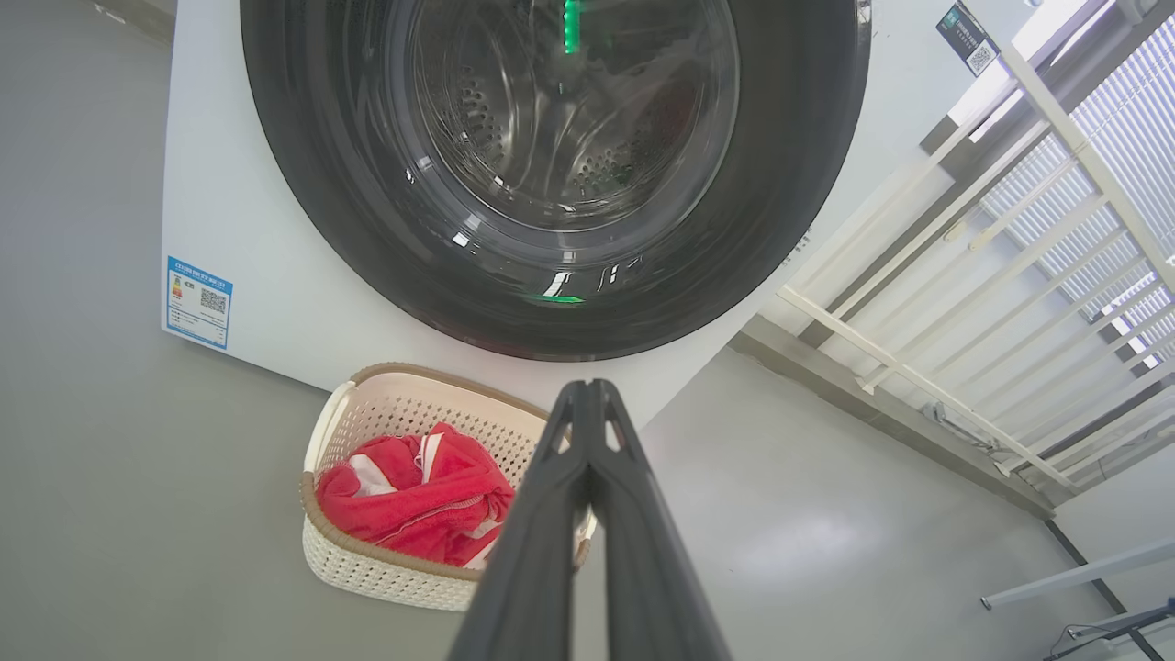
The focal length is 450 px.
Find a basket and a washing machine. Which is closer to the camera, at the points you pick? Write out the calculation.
Basket: at (397, 397), depth ≈ 52.1 cm
Washing machine: at (496, 186), depth ≈ 46.8 cm
Compare the depths: 46.8 < 52.1
Closer to the camera: washing machine
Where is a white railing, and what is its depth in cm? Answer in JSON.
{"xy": [1030, 419], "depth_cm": 190.5}
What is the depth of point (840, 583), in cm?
85.2
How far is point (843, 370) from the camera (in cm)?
176.2
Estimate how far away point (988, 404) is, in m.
1.872
